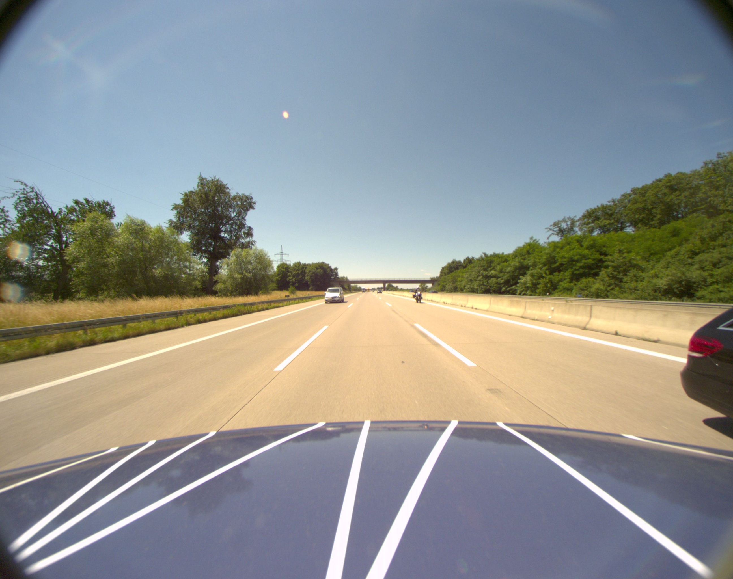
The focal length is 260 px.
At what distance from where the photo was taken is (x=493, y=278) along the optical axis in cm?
5910

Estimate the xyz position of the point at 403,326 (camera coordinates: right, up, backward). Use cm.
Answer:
(153, -145, -1098)

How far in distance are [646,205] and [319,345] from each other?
85318 mm

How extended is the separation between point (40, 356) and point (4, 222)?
124 ft

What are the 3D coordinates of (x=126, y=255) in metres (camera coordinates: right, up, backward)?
(-22.00, 3.34, -23.43)

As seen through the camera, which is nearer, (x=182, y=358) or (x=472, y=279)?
(x=182, y=358)

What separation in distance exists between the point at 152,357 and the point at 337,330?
18.8 ft

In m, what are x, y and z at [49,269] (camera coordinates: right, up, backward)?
(-38.82, 2.85, -31.39)

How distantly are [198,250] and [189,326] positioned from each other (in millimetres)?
39074

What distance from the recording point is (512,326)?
1006 cm

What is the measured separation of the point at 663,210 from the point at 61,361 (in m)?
86.5

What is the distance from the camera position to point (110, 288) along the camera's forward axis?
1002 inches

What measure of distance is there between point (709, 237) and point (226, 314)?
4491cm

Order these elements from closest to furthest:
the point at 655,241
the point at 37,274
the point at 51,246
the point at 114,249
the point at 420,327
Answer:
the point at 420,327 → the point at 114,249 → the point at 51,246 → the point at 37,274 → the point at 655,241

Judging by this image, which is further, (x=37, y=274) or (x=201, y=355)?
(x=37, y=274)

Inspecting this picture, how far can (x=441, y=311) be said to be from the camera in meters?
17.0

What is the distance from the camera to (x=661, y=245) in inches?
1328

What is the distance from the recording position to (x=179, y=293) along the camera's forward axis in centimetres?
3050

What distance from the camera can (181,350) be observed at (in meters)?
7.65

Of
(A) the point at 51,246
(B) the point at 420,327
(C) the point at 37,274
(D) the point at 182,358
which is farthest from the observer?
(C) the point at 37,274

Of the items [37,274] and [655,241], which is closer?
[37,274]

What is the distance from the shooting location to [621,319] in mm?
3397

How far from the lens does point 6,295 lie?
26.8 m
